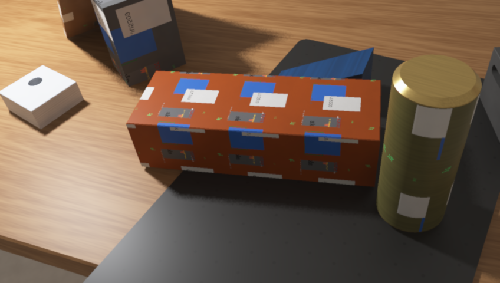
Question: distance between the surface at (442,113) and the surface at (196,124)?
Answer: 20.2 cm

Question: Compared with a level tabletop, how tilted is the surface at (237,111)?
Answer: 0°

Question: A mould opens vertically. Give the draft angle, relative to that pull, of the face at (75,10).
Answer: 46°

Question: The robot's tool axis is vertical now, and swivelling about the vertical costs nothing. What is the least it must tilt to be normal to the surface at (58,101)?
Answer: 90°

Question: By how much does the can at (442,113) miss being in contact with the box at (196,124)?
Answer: 0.7 cm

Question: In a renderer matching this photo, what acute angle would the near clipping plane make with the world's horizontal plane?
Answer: 46°

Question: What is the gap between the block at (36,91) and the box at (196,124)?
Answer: 11.0 cm

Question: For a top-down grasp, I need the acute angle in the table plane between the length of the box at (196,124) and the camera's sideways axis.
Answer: 12°

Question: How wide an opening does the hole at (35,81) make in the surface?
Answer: 1.6 cm

